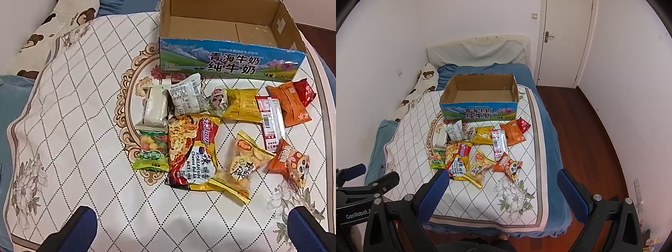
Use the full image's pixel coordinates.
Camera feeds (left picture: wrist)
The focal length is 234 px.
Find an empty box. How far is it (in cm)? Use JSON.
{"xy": [232, 64], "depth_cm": 37.8}
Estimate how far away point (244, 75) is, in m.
0.40
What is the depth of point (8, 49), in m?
0.83
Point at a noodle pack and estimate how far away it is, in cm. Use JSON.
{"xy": [192, 150], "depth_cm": 37.0}
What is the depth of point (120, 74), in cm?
42.3
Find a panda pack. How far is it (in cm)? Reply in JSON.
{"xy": [291, 162], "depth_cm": 34.9}
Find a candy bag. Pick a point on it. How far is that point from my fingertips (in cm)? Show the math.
Where the fingertips would meet: at (189, 200), depth: about 13.1 cm
Candy bag: at (151, 154), depth: about 37.2 cm
Forward = object depth - fingertip depth = 37.2 - 13.1 = 24.1 cm
Right of the fingertips: about -6.2 cm
Down from the fingertips: about -1.1 cm
Total distance = sqrt(forward^2 + right^2 + down^2) = sqrt(24.1^2 + (-6.2)^2 + (-1.1)^2) = 24.9 cm
